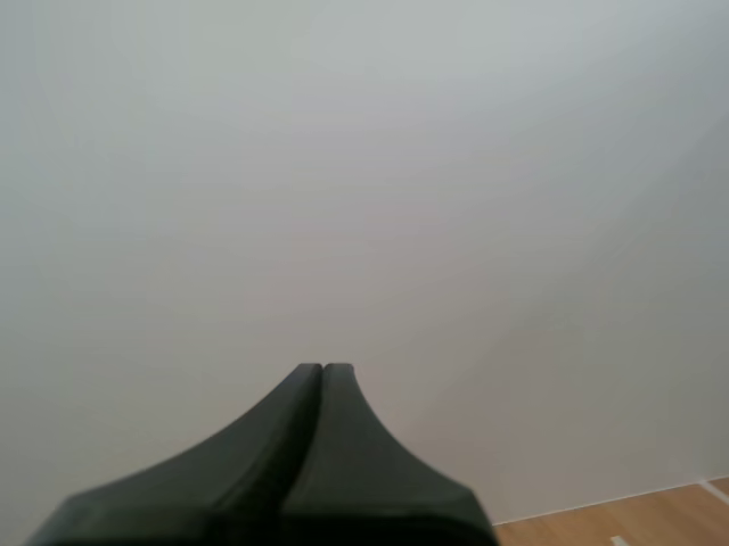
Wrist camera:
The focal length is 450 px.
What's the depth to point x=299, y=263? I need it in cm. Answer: 49.4 centimeters.
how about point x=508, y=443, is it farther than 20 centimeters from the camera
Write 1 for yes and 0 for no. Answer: 1
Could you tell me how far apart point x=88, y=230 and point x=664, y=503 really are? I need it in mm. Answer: 773 millimeters.
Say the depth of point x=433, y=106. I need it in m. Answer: 0.489 meters.
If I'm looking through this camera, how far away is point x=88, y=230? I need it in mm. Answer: 464 millimeters.
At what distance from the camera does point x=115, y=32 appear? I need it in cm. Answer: 44.5 centimeters.
